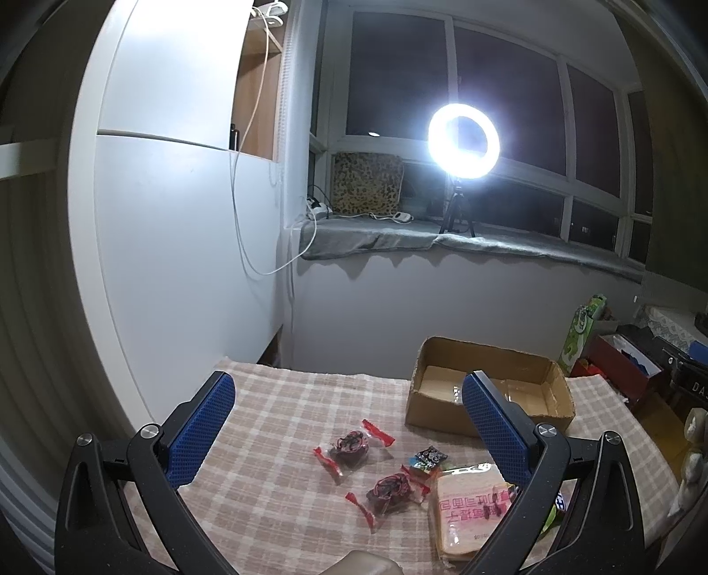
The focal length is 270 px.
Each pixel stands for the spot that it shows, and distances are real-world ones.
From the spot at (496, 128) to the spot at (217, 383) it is 179.9cm.
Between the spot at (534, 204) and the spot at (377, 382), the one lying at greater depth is the spot at (534, 204).
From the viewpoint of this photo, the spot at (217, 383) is 9.2cm away.
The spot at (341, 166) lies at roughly 134.2cm from the camera.
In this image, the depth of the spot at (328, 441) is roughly 32.0cm.
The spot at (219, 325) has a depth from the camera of 48.3cm.
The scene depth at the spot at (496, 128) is 123.6cm.
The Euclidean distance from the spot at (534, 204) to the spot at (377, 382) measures 161.6cm.
